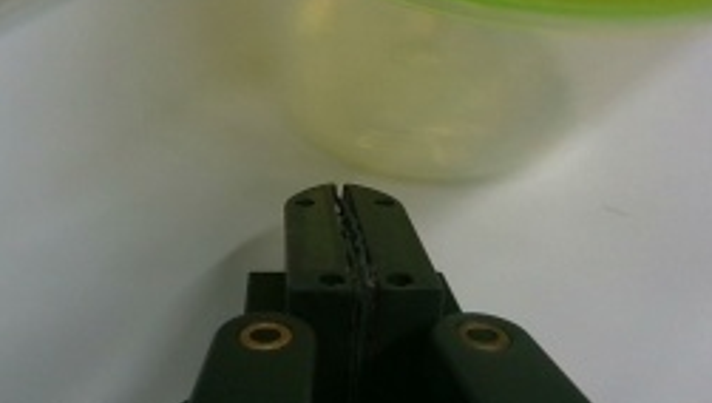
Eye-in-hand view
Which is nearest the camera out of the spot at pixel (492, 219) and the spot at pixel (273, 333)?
Depth-wise, of the spot at pixel (492, 219) and the spot at pixel (273, 333), the nearer is the spot at pixel (273, 333).
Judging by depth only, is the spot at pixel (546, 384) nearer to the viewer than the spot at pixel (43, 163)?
Yes.
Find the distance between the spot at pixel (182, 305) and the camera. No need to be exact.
Relative to the camera, the spot at pixel (182, 305) sits at a depth of 11 cm.
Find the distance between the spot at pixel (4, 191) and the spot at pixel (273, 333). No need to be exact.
The spot at pixel (273, 333) lies at a distance from the spot at pixel (4, 191) of about 8 cm.
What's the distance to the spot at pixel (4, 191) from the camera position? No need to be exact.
The spot at pixel (4, 191) has a depth from the camera of 12 cm.
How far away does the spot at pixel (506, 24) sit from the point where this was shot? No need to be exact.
In this image, the depth of the spot at pixel (506, 24) is roughly 16 cm.
